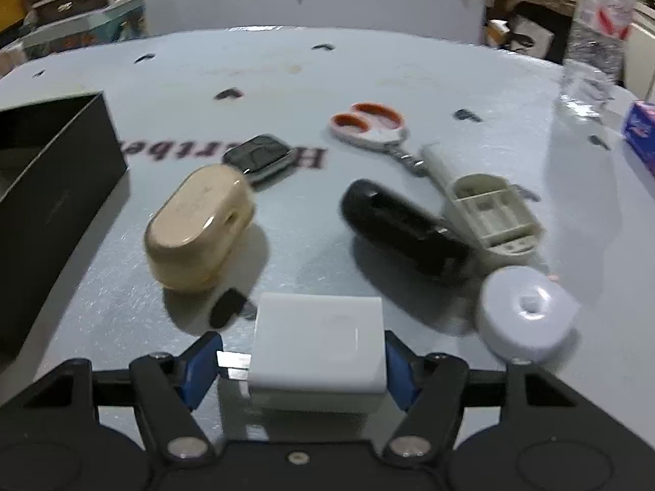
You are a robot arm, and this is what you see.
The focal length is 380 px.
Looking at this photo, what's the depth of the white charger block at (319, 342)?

approx. 12.3 cm

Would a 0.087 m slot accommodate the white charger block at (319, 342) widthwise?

yes

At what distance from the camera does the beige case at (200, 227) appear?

approx. 17.5 cm

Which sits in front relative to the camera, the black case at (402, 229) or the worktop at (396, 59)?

the black case

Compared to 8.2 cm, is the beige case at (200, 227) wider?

no

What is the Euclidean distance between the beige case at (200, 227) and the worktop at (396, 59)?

approx. 36.7 cm

